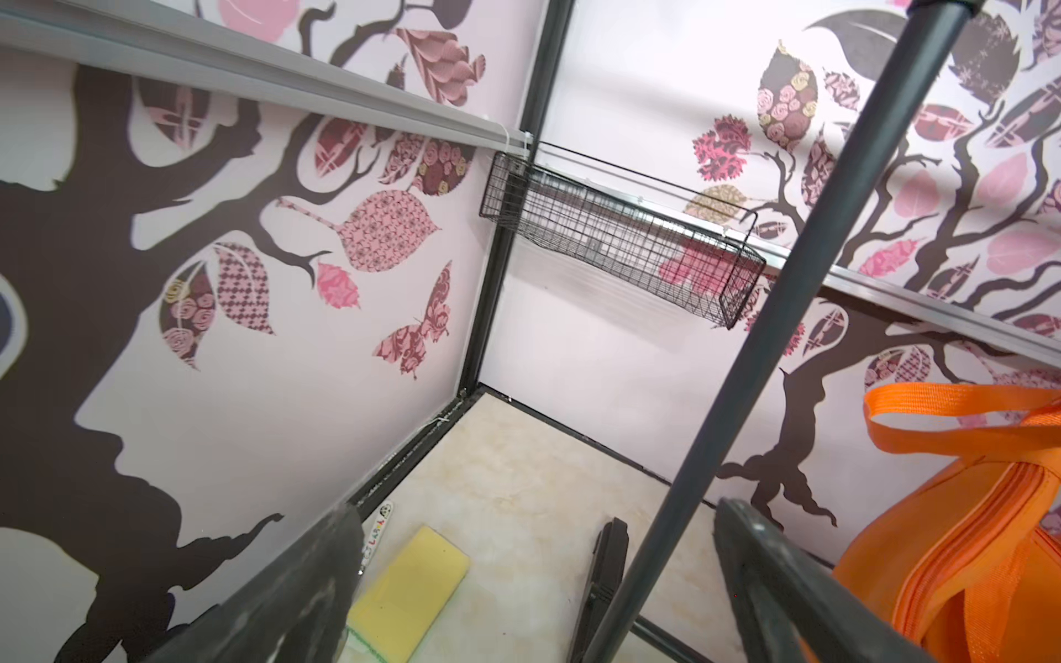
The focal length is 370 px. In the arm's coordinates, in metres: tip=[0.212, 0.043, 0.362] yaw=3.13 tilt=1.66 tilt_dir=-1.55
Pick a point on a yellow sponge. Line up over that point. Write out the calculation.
Yellow sponge: pixel (408, 590)
Where the gripper would land: below the picture
Gap right in the picture ≈ -0.044 m
Gap up in the picture ≈ 0.195 m
Picture right, in the arm's axes = (cos(yaw), sin(yaw)) = (cos(3.13), sin(3.13)) = (-1.000, 0.012)
Picture up, in the arm's axes = (-sin(yaw), cos(yaw)) = (-0.012, -1.000)
Move = gap right * picture right + gap up * picture up = -0.044 * (-1.000, 0.012) + 0.195 * (-0.012, -1.000) = (0.042, -0.196) m
Target = tip + move = (0.212, 0.043) + (0.042, -0.196) = (0.254, -0.153) m
Distance to move = sqrt(0.042^2 + (-0.196)^2) = 0.200 m
Already lined up (within 0.02 m)? 0.200 >= 0.02, so no
